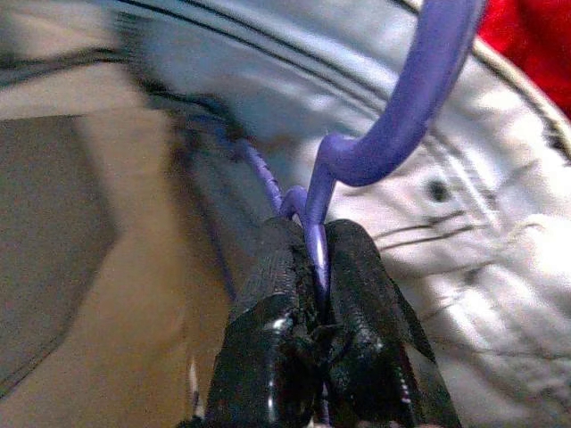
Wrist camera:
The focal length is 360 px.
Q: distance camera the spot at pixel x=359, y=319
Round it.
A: 6 centimetres
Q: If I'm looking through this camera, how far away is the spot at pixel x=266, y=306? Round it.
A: 6 centimetres
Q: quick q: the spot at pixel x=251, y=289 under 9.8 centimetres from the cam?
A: yes
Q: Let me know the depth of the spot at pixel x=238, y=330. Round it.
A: 6 centimetres
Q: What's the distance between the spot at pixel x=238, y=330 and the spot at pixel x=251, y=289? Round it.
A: 1 centimetre
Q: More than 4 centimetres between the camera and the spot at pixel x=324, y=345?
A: yes
